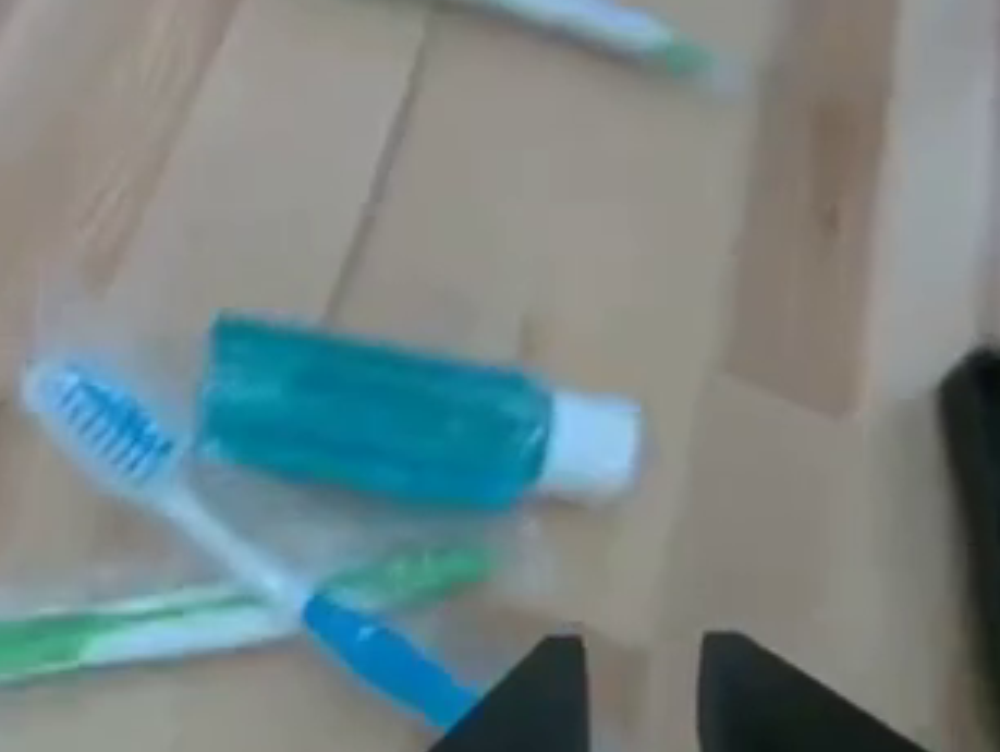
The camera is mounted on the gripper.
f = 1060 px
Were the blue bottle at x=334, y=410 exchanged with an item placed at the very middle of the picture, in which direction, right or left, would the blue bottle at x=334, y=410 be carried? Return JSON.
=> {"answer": "right"}
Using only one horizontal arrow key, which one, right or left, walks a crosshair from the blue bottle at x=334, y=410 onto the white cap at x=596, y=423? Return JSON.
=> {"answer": "right"}
